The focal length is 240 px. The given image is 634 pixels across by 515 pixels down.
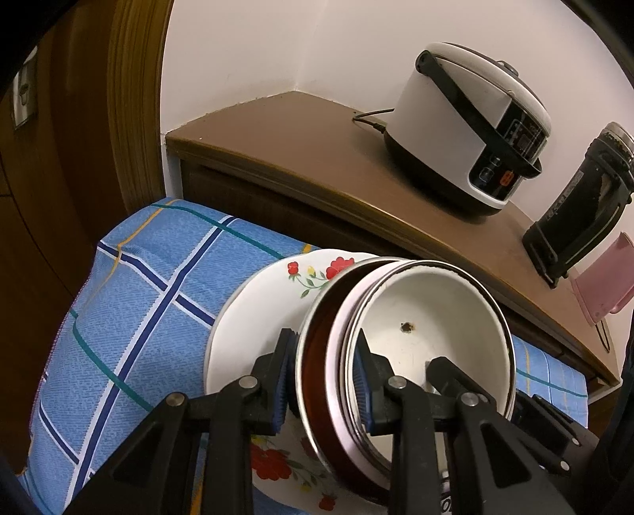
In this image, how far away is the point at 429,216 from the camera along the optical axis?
238 millimetres

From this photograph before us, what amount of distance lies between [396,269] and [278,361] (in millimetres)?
65

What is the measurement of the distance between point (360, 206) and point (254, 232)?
3.90 inches

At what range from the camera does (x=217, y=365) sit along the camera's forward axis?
0.11 metres

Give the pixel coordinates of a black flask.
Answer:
(575, 206)

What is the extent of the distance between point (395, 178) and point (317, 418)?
0.27 metres

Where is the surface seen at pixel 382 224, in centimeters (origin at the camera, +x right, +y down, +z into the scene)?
(6.0, -4.5, 22.1)

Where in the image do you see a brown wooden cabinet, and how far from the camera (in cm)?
(317, 166), 23.0 cm

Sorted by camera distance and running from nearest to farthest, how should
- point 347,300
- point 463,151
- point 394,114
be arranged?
point 347,300 → point 463,151 → point 394,114

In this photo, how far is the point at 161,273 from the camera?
0.16 metres

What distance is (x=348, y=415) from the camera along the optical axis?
72mm

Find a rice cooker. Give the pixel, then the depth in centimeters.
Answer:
(476, 131), 17.5 centimeters

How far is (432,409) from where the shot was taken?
0.07 meters

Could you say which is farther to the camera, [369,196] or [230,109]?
[230,109]

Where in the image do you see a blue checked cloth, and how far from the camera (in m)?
[151,301], 0.143 m

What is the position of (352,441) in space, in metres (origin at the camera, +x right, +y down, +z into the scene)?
(0.011, 0.056, 0.066)

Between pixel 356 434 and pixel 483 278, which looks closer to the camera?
pixel 356 434

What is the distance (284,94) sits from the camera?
410 mm

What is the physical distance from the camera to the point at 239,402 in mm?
66

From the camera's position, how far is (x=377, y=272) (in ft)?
0.34

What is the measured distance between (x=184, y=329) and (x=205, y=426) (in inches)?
3.80
